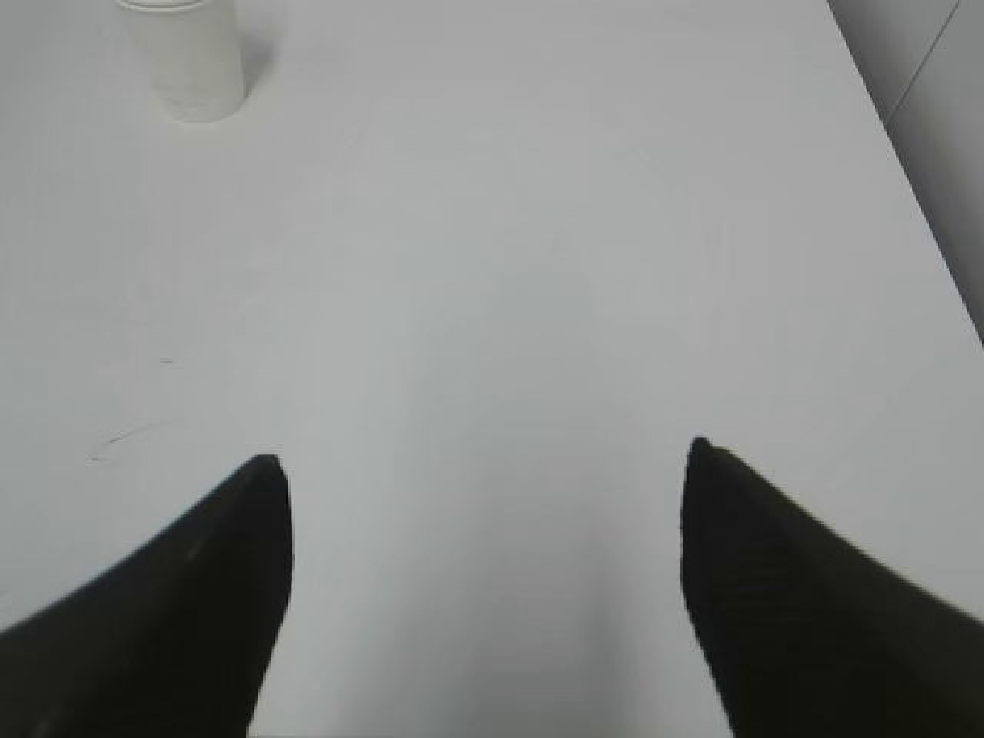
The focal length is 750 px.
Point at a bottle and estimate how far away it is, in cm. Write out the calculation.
Pixel: (186, 39)
Edge pixels: (143, 63), (240, 52)
Size in the image = √((240 - 143)² + (63 - 52)²) = 98 px
Actual size ≈ 5.6 cm
Distance = focal length · actual size / size in the image = 750 · 5.6 / 98 = 42.9 cm
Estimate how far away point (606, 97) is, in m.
0.524
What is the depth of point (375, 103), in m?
0.505
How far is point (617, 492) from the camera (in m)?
0.353
